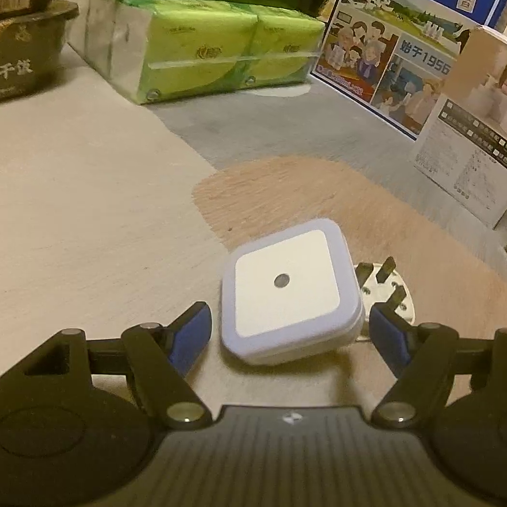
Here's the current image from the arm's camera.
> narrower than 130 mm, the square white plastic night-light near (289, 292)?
yes
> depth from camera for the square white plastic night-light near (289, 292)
The distance between the lens and the square white plastic night-light near (289, 292) is 0.158 m.
